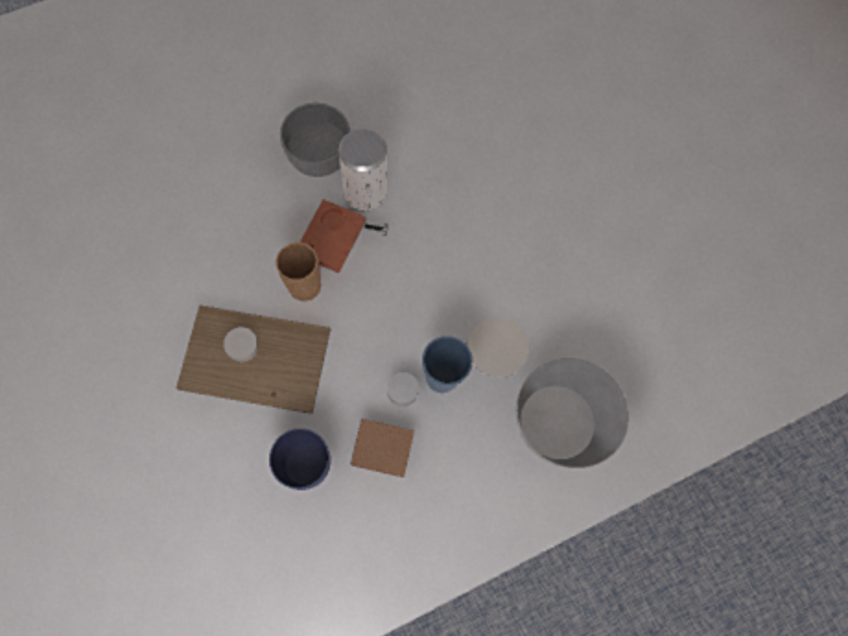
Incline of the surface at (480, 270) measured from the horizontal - 0°
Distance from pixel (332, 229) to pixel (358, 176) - 4.4 inches
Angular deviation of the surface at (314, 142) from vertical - 90°
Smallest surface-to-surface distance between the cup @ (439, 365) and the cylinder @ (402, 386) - 0.5 inches
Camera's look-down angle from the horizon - 71°
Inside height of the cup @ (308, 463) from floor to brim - 2.9 inches
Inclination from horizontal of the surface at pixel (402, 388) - 0°
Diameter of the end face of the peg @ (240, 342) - 1.8 inches
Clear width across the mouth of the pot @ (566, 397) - 5.5 inches
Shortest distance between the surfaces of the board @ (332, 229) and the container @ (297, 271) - 0.5 inches
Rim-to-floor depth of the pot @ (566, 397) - 3.2 inches
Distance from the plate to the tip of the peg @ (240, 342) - 0.7 inches
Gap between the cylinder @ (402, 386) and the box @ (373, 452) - 1.3 inches
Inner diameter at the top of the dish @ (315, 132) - 3.9 inches
